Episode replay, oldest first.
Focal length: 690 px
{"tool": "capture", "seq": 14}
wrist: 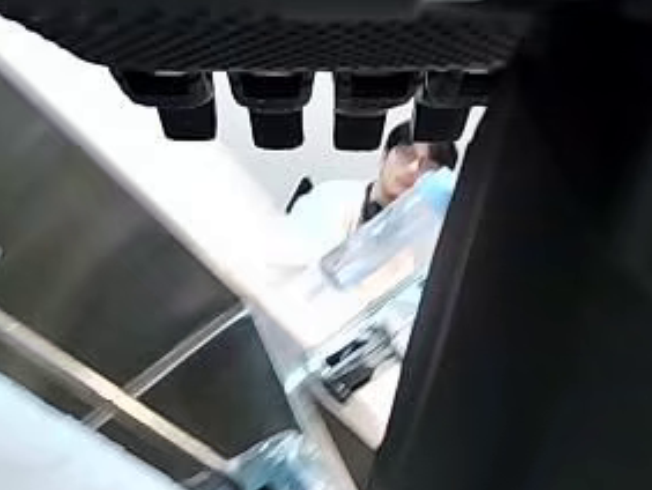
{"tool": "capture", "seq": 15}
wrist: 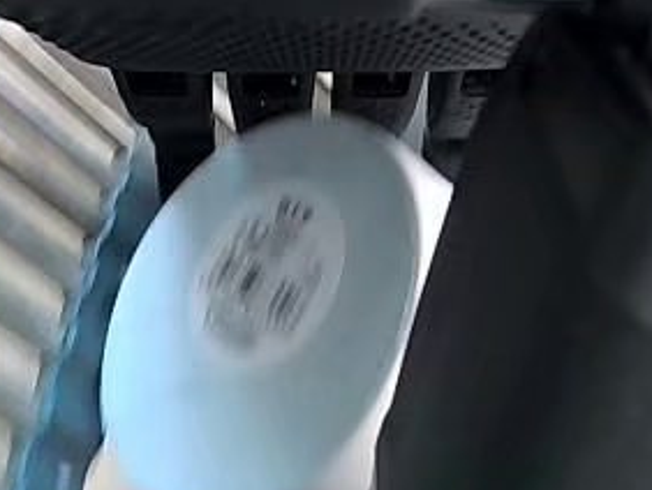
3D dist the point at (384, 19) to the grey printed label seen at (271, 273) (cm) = 4
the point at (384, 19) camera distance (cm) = 7
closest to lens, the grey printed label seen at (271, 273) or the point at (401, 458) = point at (401, 458)
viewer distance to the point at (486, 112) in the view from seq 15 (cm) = 6
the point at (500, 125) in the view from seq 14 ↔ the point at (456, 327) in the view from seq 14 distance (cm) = 2
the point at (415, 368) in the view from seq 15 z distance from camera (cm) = 7
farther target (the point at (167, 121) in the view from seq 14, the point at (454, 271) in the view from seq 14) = point at (167, 121) in the view from seq 14
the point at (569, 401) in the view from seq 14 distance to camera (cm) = 5
